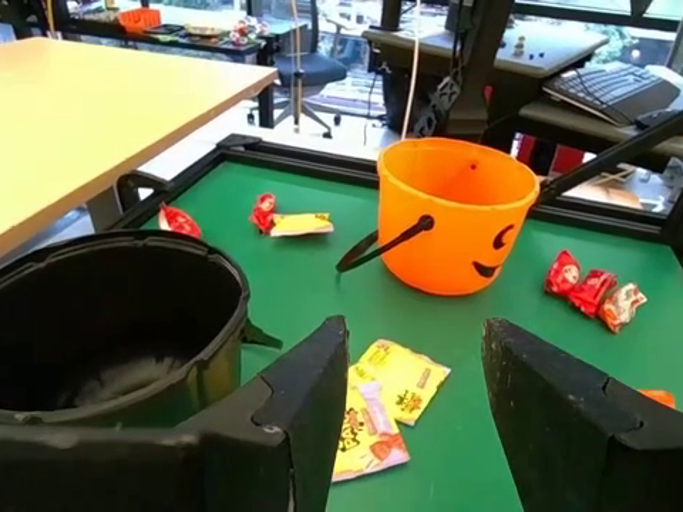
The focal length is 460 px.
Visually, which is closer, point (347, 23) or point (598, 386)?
point (598, 386)

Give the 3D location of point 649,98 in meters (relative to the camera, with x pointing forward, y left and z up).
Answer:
(0.996, -0.689, 0.352)

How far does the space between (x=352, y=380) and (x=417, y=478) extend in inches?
4.01

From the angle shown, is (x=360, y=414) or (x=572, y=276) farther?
(x=572, y=276)

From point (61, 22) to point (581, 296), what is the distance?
93.29 inches

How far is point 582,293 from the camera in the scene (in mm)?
517

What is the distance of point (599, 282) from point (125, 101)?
0.911m

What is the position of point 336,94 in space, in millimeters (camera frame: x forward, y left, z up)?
(3376, 32, 1179)

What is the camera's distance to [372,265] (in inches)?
22.44

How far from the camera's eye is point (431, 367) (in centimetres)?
43.5

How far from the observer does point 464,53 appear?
0.584m

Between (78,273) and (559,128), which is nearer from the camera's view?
(78,273)

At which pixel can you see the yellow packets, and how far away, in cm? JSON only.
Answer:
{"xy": [416, 357], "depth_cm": 44.4}

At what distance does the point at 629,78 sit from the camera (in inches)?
42.52

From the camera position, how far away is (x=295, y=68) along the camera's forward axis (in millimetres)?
2527

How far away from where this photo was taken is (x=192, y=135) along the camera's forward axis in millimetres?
868

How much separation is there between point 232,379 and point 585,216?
0.597 m

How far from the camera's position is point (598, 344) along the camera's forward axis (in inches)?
18.84
